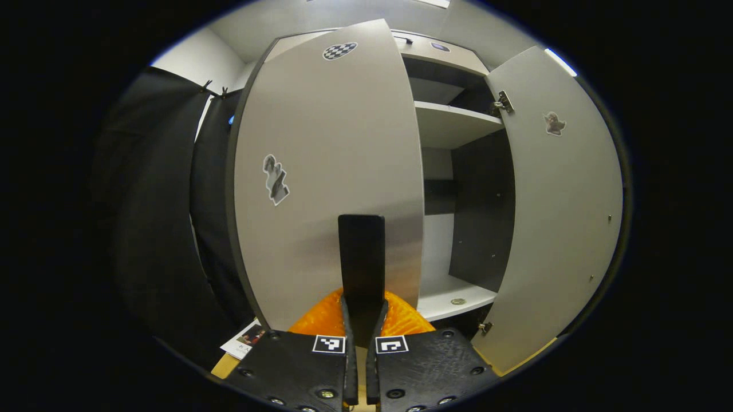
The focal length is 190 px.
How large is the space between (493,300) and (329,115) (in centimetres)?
39.6

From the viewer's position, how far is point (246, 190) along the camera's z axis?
0.156 m

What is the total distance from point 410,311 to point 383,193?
0.107 m

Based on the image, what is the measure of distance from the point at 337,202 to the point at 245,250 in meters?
0.119

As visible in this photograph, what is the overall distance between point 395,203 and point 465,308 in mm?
232

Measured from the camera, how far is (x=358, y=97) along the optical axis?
0.146 m

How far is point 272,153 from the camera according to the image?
6.01 inches

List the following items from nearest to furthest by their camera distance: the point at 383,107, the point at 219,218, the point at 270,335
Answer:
the point at 270,335
the point at 383,107
the point at 219,218

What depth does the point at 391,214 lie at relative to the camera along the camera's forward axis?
15.5 cm

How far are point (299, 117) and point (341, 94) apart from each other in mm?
48

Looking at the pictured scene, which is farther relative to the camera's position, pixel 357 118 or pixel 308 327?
pixel 357 118

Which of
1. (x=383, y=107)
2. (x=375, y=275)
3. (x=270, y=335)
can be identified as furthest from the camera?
(x=383, y=107)

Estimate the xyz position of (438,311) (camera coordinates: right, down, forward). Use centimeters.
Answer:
(10.9, 17.3, 21.7)

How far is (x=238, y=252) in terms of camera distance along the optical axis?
16.0cm

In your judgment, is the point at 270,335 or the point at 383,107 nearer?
the point at 270,335

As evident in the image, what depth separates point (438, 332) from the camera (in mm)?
63

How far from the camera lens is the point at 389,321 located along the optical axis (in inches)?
3.48

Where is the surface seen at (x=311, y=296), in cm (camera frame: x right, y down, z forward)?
(-5.5, 10.3, 16.4)

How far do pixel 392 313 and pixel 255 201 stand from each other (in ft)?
0.529

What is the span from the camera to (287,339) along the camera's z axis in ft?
0.192

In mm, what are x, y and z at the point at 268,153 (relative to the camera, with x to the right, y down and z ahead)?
(-93, -62, 153)

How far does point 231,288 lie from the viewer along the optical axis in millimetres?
537

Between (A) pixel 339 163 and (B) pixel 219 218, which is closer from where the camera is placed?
(A) pixel 339 163
